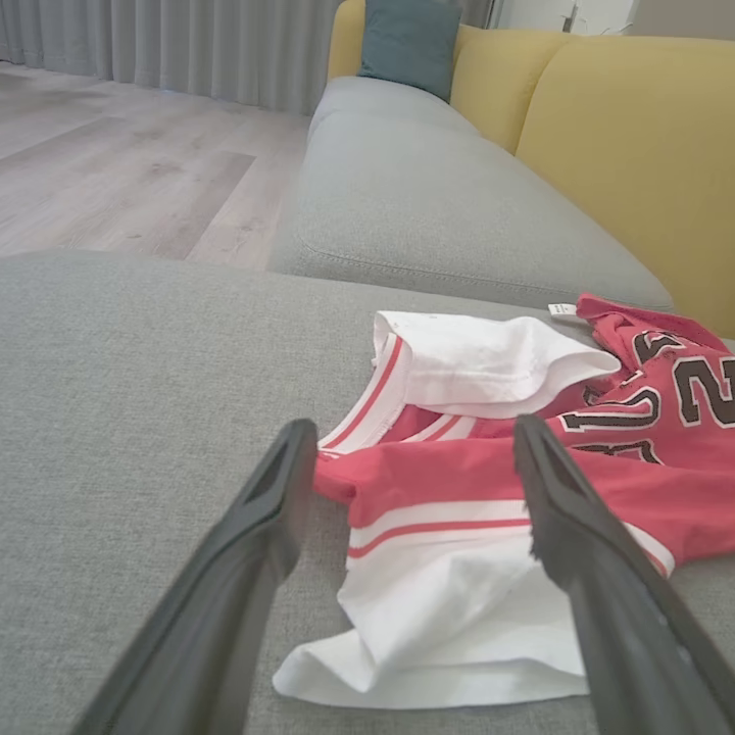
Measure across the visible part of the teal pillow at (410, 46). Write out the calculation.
Real size ≈ 42.9 cm
Endpoints: (363, 40), (453, 52)
Apparent size = √((453 − 363)² + (52 − 40)²) = 91 px
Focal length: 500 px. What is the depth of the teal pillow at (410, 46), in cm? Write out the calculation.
Depth = focal length × real size ÷ apparent size = 500 × 42.9 ÷ 91 = 235.7 cm
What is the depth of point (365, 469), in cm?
20.0
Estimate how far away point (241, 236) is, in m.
1.413
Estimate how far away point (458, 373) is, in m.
0.250
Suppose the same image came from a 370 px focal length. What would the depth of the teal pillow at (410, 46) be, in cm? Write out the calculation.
Depth = focal length × real size ÷ apparent size = 370 × 42.9 ÷ 91 = 174.4 cm
